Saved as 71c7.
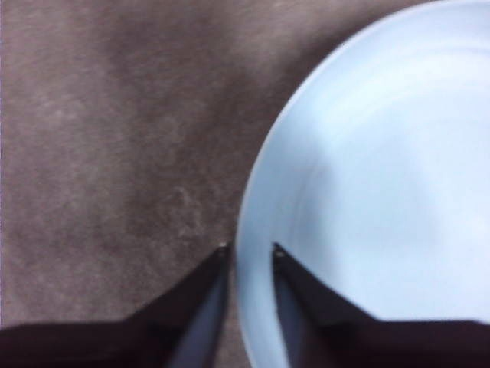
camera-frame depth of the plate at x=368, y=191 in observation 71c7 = 16.1 cm
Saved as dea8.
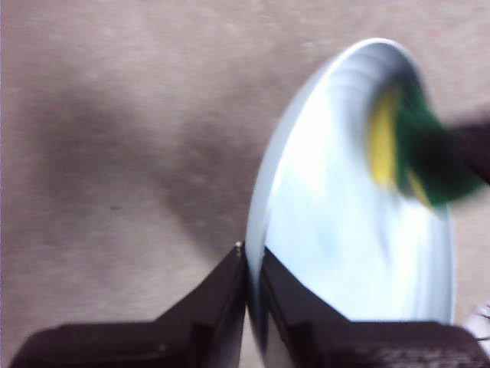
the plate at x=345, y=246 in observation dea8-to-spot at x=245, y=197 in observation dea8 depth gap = 10.5 cm
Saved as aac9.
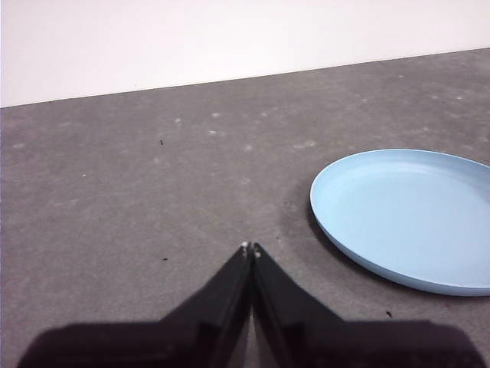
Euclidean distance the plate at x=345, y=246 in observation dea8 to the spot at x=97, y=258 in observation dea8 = 16.8 cm
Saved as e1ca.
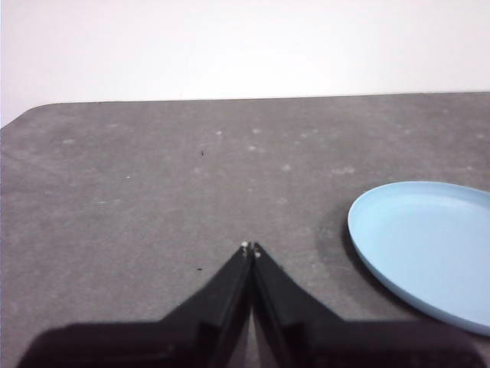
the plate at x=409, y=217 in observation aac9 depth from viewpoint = 32.7 cm
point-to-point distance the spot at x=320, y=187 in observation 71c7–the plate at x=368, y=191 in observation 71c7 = 2.2 cm
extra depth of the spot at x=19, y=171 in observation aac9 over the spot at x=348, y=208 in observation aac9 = 11.0 cm
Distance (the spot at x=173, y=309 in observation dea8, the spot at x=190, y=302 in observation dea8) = 0.5 cm
